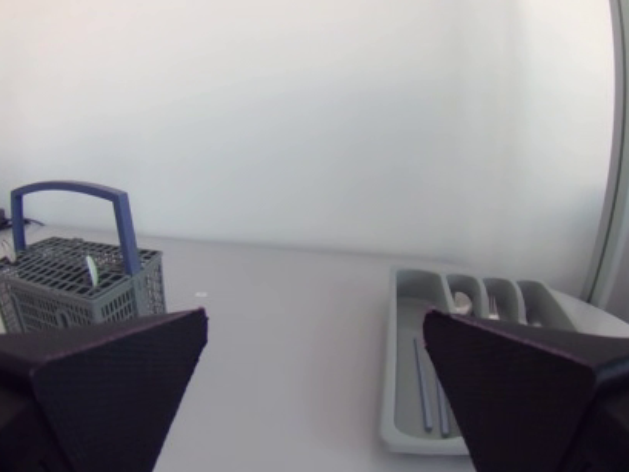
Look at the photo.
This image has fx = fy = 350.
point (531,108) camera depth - 68.0 cm.
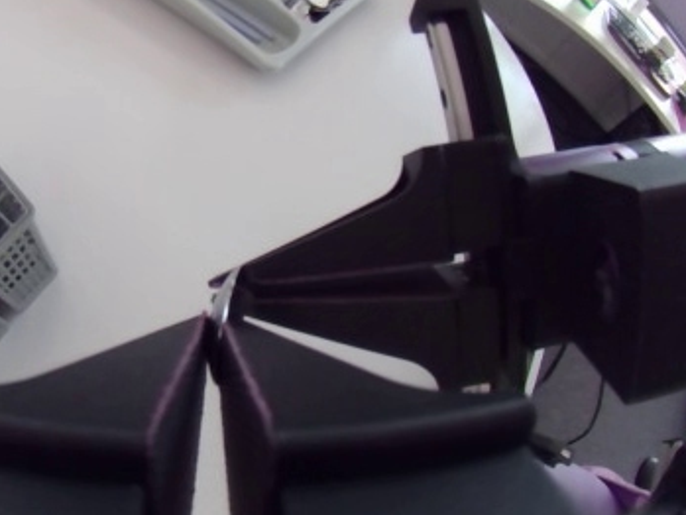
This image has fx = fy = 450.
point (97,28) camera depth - 37.7 cm.
